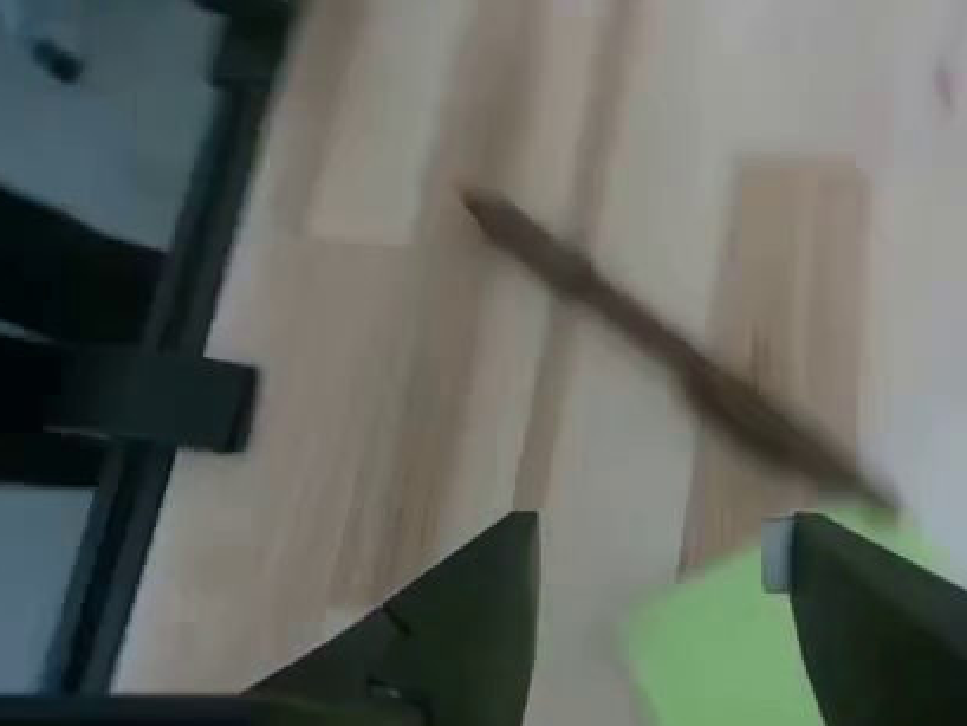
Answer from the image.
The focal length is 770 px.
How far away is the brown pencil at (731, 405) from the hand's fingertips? 90mm
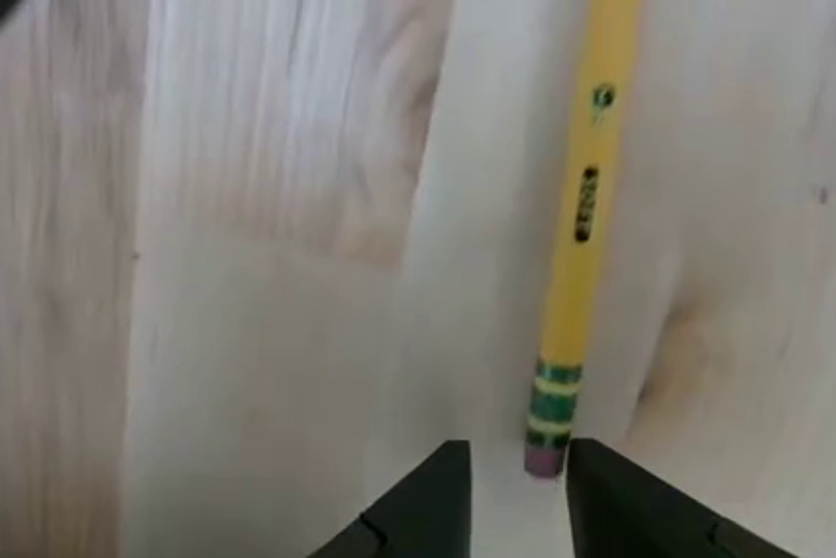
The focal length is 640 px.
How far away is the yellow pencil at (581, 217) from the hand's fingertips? 43mm
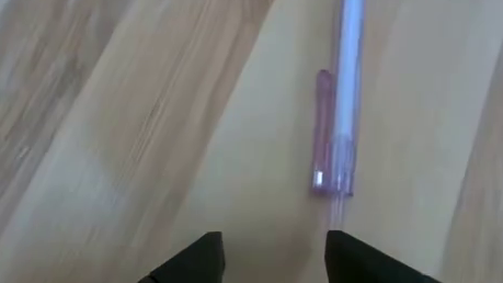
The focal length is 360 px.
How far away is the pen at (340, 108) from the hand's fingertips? 54mm
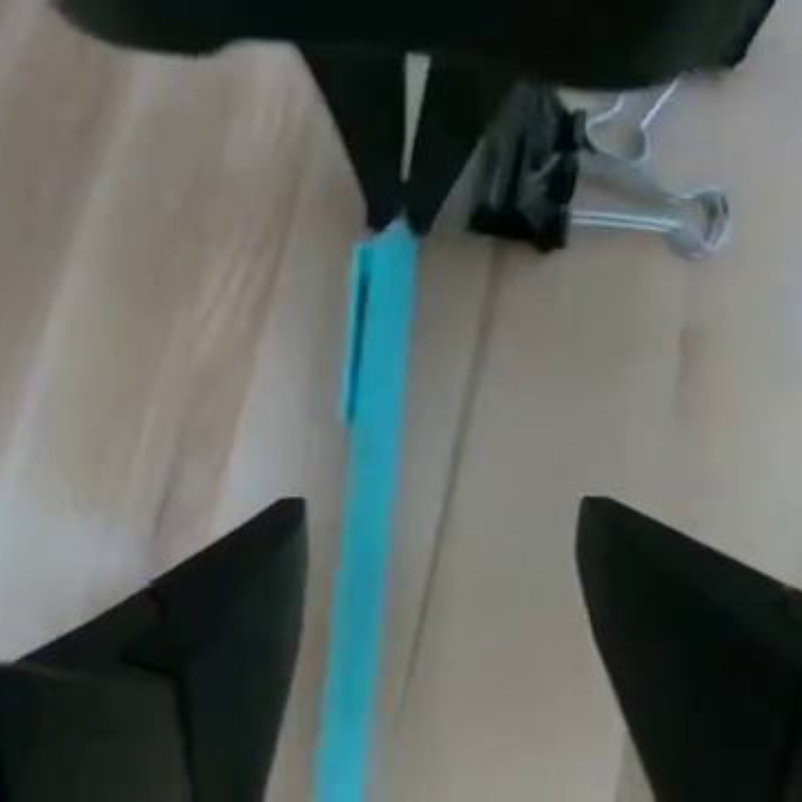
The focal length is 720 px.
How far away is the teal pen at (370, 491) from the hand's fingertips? 37mm
